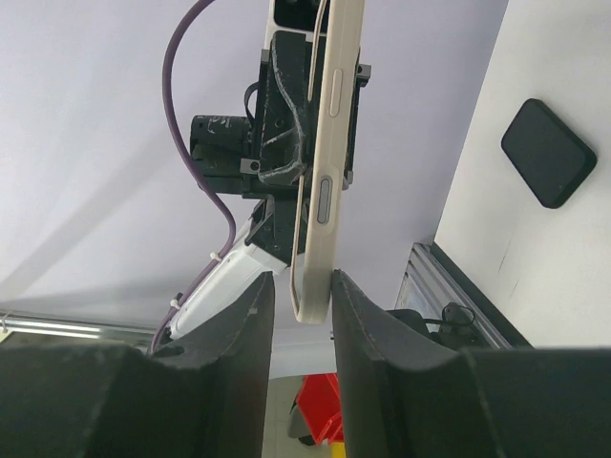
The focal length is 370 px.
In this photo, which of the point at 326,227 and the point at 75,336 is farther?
the point at 75,336

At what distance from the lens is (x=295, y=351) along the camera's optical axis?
49.0 cm

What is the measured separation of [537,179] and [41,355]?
0.512 m

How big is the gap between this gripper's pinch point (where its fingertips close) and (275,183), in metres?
0.109

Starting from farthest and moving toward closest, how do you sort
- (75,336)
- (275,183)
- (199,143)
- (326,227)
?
(75,336) → (199,143) → (275,183) → (326,227)

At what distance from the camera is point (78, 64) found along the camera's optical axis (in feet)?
2.046

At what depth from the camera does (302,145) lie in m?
0.192

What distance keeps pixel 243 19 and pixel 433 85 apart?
1.167ft

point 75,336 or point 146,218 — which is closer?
point 146,218

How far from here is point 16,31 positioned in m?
0.604

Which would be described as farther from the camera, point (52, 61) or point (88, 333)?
point (88, 333)

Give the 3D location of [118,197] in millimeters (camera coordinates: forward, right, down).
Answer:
(723, -367, -70)

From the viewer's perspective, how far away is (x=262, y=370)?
0.334 feet

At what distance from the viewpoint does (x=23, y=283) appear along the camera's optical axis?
792 mm

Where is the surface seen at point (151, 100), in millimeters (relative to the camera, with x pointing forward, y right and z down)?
(654, -274, -235)

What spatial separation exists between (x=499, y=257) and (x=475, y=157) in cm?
18.2

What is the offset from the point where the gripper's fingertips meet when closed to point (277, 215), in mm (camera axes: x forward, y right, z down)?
(204, -26, -35)

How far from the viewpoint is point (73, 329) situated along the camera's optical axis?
2.703ft

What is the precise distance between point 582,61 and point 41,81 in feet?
2.616

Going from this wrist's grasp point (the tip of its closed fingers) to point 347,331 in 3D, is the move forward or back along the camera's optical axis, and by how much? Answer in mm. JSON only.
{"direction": "back", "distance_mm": 63}

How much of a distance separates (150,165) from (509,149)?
60.4 cm

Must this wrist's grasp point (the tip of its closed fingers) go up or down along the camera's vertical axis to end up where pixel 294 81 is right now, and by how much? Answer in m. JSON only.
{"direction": "up", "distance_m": 0.112}

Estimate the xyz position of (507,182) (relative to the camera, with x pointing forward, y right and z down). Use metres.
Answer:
(0.516, 0.280, -0.071)

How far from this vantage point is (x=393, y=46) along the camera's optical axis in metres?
0.655

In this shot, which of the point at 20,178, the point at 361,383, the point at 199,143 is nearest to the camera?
the point at 361,383

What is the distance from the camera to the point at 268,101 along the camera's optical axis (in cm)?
25.7

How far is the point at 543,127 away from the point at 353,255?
0.451 metres
